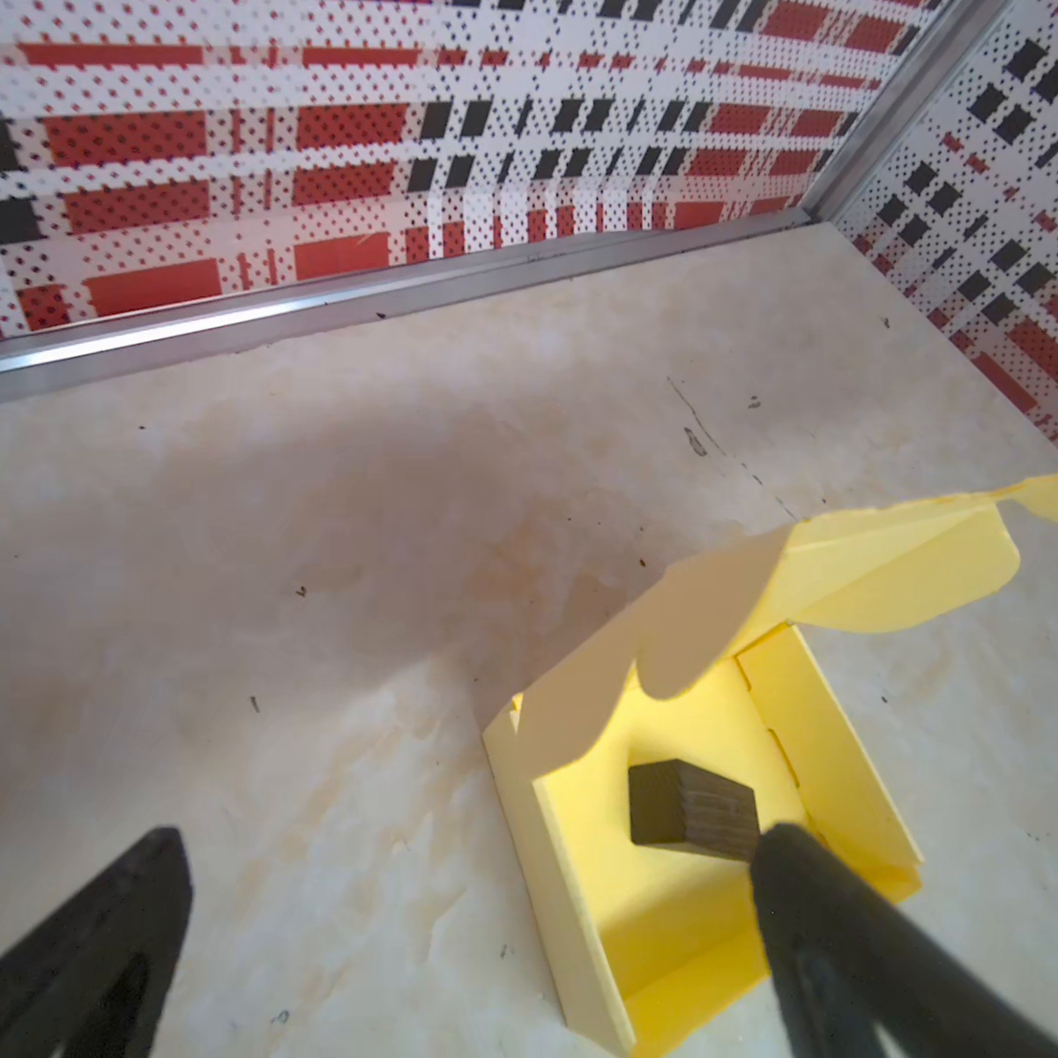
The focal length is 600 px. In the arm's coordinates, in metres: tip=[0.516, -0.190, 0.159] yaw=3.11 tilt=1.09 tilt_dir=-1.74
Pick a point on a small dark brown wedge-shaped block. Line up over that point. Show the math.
Small dark brown wedge-shaped block: pixel (694, 809)
Where the gripper would land: (364, 923)
Offset right in the picture ≈ 0.128 m
Offset up in the picture ≈ 0.036 m
Picture right, in the arm's axes = (cos(yaw), sin(yaw)) = (cos(3.11), sin(3.11)) = (-1.000, 0.032)
Picture up, in the arm's axes = (-sin(yaw), cos(yaw)) = (-0.032, -1.000)
Move = offset right * picture right + offset up * picture up = 0.128 * (-1.000, 0.032) + 0.036 * (-0.032, -1.000) = (-0.129, -0.032) m
Goal = tip + move = (0.516, -0.190) + (-0.129, -0.032) = (0.387, -0.222) m
Length of the move = sqrt((-0.129)^2 + (-0.032)^2) = 0.133 m
Already lined up (within 0.02 m)? 0.133 >= 0.02, so no
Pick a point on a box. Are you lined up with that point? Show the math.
Box: pixel (670, 967)
Where the gripper would land: (364, 923)
Offset right in the picture ≈ 0.120 m
Offset up in the picture ≈ -0.013 m
Picture right, in the arm's axes = (cos(yaw), sin(yaw)) = (cos(3.11), sin(3.11)) = (-1.000, 0.032)
Picture up, in the arm's axes = (-sin(yaw), cos(yaw)) = (-0.032, -1.000)
Move = offset right * picture right + offset up * picture up = 0.120 * (-1.000, 0.032) + (-0.013) * (-0.032, -1.000) = (-0.120, 0.017) m
Goal = tip + move = (0.516, -0.190) + (-0.120, 0.017) = (0.396, -0.173) m
Length of the move = sqrt((-0.120)^2 + 0.017^2) = 0.121 m
Lined up (within 0.02 m)? 0.121 >= 0.02, so no
